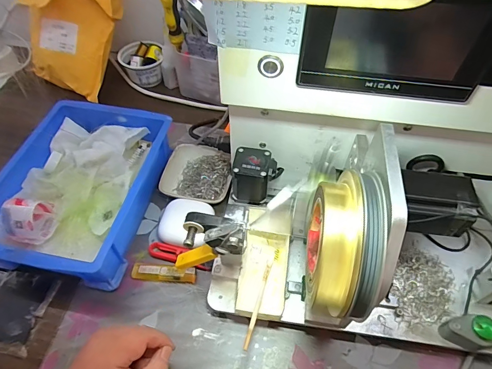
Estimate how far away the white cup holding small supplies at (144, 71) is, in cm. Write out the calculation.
Edges: (145, 40), (145, 87)
Actual span ≈ 8.6 cm
Apparent span = 87 − 40 = 47 px
Focal length ≈ 340 px
Depth = focal length × actual span / apparent span = 340 × 8.6 / 47 = 62.2 cm
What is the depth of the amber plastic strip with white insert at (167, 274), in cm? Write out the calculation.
Edges: (131, 271), (196, 275)
Actual span ≈ 7.9 cm
Apparent span = √((196 − 131)² + (275 − 271)²) = 65 px
Depth = focal length × actual span / apparent span = 340 × 7.9 / 65 = 41.3 cm
